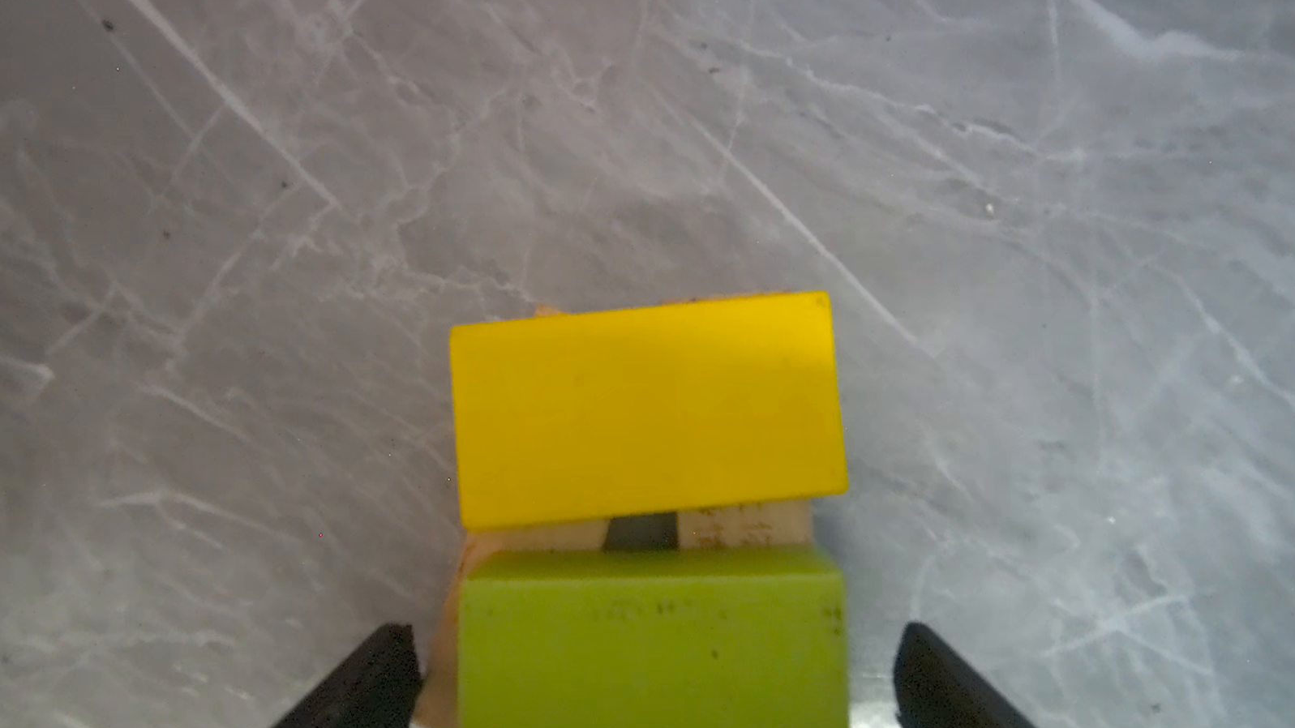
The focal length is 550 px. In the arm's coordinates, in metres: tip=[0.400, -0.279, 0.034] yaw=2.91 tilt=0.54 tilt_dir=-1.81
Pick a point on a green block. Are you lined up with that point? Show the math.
Green block: at (661, 666)
Going straight down, the gripper lands at: (651, 660)
Gap right in the picture ~ 0.001 m
Gap up in the picture ~ 0.003 m
Picture right, in the arm's axes = (cos(yaw), sin(yaw)) = (cos(2.91), sin(2.91)) = (-0.973, 0.230)
Picture up, in the arm's axes = (-sin(yaw), cos(yaw)) = (-0.230, -0.973)
Move = gap right * picture right + gap up * picture up = 0.001 * (-0.973, 0.230) + 0.003 * (-0.230, -0.973) = (-0.002, -0.003) m
New position = tip + move = (0.400, -0.279) + (-0.002, -0.003) = (0.398, -0.282) m
Distance to move = sqrt((-0.002)**2 + (-0.003)**2) = 0.004 m
Lined up (within 0.02 m)? 0.004 < 0.02, so yes
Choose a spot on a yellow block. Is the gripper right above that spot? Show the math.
Yellow block: at (655, 409)
Going straight down, the gripper lands at: (651, 660)
Gap right in the picture ~ 0.001 m
Gap up in the picture ~ 0.041 m
Picture right, in the arm's axes = (cos(yaw), sin(yaw)) = (cos(2.91), sin(2.91)) = (-0.973, 0.230)
Picture up, in the arm's axes = (-sin(yaw), cos(yaw)) = (-0.230, -0.973)
Move = gap right * picture right + gap up * picture up = 0.001 * (-0.973, 0.230) + 0.041 * (-0.230, -0.973) = (-0.010, -0.040) m
New position = tip + move = (0.400, -0.279) + (-0.010, -0.040) = (0.390, -0.319) m
Distance to move = sqrt((-0.010)**2 + (-0.040)**2) = 0.041 m
Lined up (within 0.02 m)? 0.041 >= 0.02, so no
